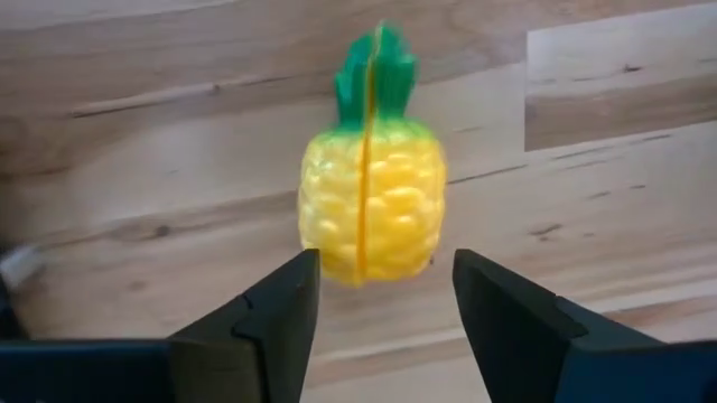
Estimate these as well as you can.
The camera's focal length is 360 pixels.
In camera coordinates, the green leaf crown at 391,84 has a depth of 11 cm.
